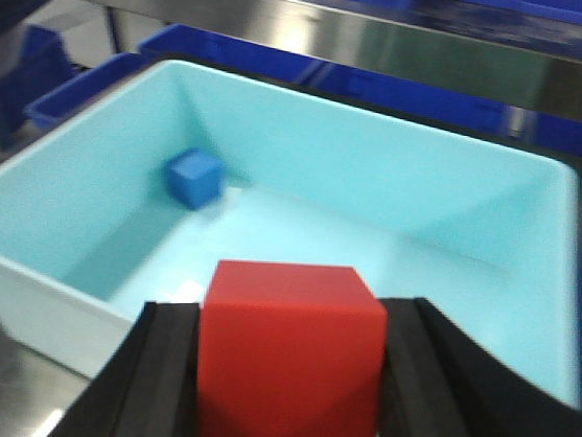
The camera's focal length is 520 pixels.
Tell me the distance from the viewpoint to pixel x=230, y=26. I need it in m. No need to be exact. Answer in a sentence.
In camera coordinates, pixel x=230, y=26 has a depth of 0.60 metres.
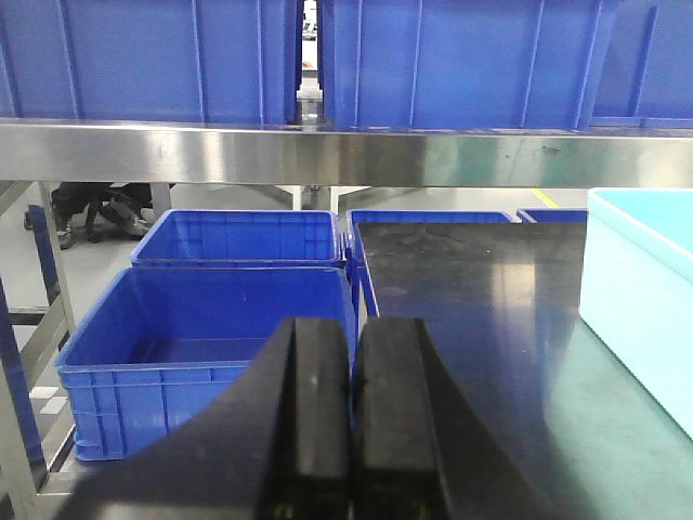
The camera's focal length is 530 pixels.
Tell me the distance from the viewpoint to pixel x=548, y=55. I need it in m. No need to be exact. Answer in a sentence.
In camera coordinates, pixel x=548, y=55 has a depth of 0.61 metres.
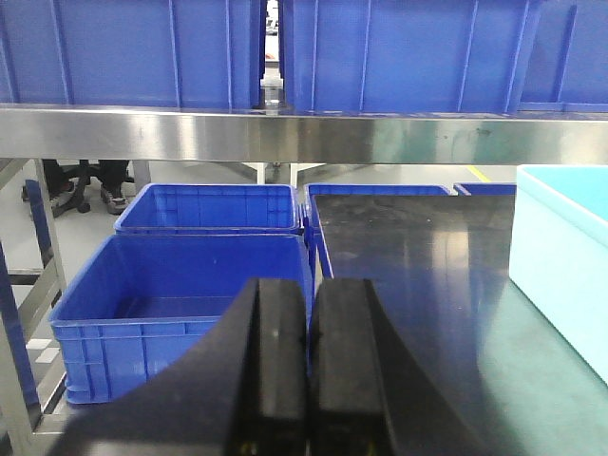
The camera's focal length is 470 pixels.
Tell me the distance from the viewpoint to pixel x=25, y=359. I need it in m. No need to be exact. Answer in a sentence.
In camera coordinates, pixel x=25, y=359 has a depth of 0.73 metres.
